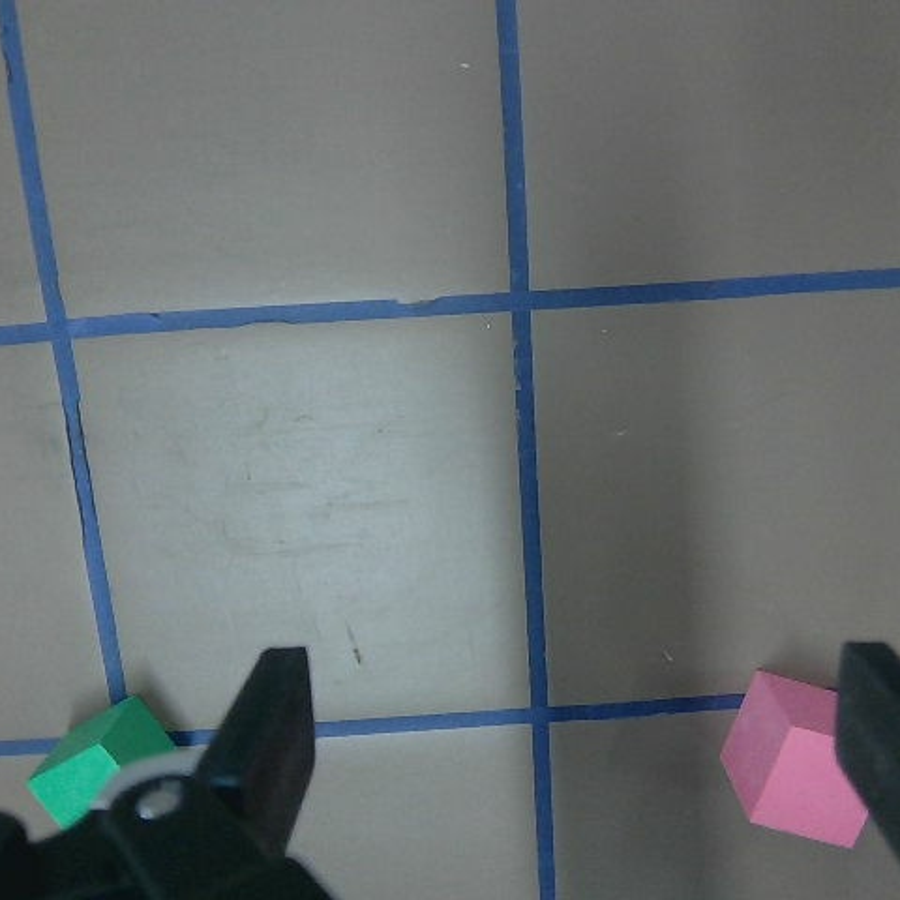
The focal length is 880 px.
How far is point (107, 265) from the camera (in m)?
0.446
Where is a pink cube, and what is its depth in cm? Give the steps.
Location: (792, 788)
Endpoints: (782, 829), (820, 689)
Apparent size = √((820 - 782)² + (829 - 689)²) = 145 px
Real size ≈ 7.8 cm
Distance from the camera = focal length · real size / apparent size = 880 · 7.8 / 145 = 47.3 cm
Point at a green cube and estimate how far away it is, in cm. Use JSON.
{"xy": [122, 735], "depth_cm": 47.4}
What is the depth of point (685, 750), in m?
0.518
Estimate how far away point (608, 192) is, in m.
0.445
